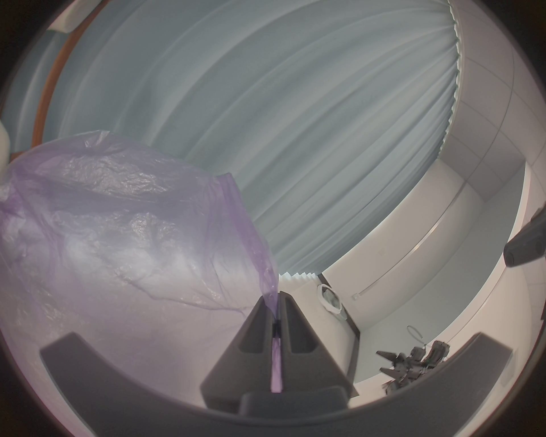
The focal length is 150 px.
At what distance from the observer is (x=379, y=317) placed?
137.4 centimetres

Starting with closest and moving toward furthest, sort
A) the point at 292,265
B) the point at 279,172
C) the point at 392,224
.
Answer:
the point at 279,172 → the point at 292,265 → the point at 392,224

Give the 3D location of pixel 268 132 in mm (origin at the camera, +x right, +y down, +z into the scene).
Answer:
(-10, -208, 322)

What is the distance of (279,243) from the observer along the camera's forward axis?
82.5 centimetres

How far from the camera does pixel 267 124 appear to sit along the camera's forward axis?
316mm

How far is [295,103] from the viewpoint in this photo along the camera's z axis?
0.965ft

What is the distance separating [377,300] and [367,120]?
200.6 centimetres

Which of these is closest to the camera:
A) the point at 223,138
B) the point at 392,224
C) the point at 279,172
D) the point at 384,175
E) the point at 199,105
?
the point at 199,105

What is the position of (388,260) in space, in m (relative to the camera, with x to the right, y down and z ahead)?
(1.477, 0.527, 1.537)

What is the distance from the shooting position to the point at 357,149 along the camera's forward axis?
0.537 metres

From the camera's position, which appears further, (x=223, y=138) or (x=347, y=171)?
(x=347, y=171)

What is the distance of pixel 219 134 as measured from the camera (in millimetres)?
344

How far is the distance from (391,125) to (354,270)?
177.0cm

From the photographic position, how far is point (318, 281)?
1.886 metres

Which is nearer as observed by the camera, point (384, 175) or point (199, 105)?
point (199, 105)

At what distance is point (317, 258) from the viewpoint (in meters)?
1.337

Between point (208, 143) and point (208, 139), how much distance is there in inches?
0.47

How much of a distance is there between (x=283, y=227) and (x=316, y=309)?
110.2cm

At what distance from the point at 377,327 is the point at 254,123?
2225 mm

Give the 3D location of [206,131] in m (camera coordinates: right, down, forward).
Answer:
(-0.175, -0.233, 0.332)

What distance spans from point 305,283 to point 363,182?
1.242m

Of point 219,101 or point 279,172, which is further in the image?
point 279,172

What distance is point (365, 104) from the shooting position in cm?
39.3
